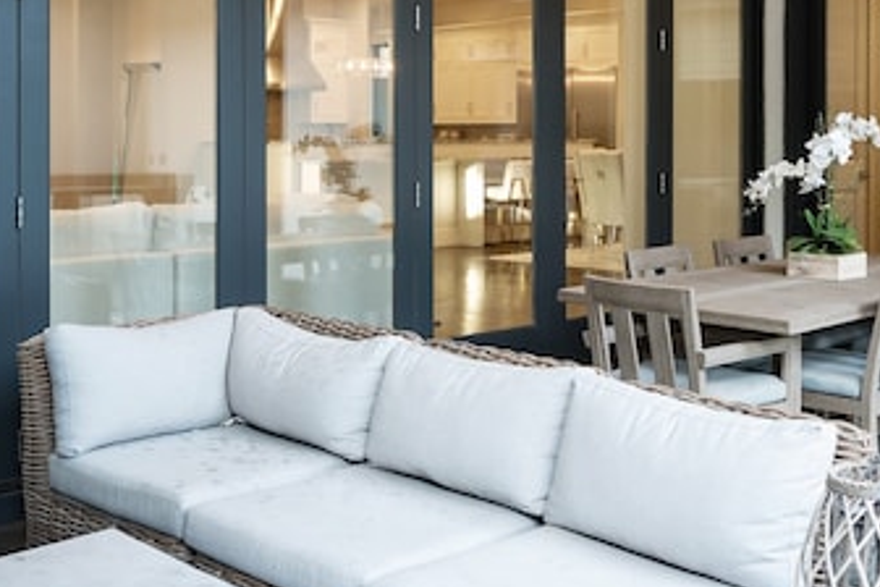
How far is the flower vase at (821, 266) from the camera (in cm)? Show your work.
Endpoints: (785, 266), (868, 266)
Actual size: about 32.6 cm
Size in pixels = 868 - 785 = 83 px
Focal length: about 1190 px
Distance = focal length * actual size / size in pixels = 1190 * 32.6 / 83 = 467.4 cm
